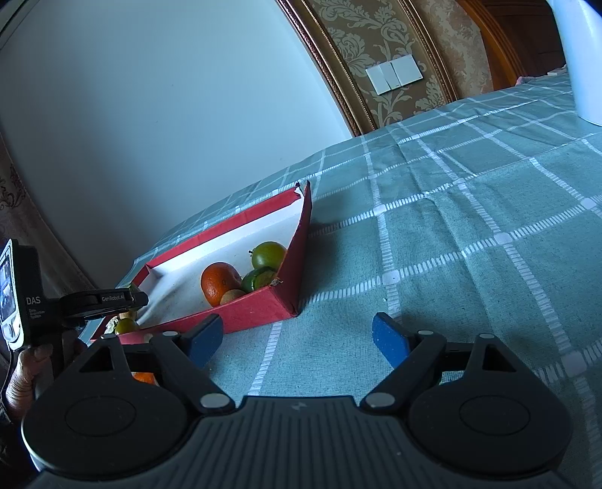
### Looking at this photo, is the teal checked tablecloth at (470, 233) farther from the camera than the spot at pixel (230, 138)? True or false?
False

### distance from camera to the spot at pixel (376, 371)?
Approximately 139 mm

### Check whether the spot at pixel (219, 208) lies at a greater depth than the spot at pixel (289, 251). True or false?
True

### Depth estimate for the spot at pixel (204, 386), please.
Approximately 61 mm

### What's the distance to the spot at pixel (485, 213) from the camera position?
Approximately 190 mm

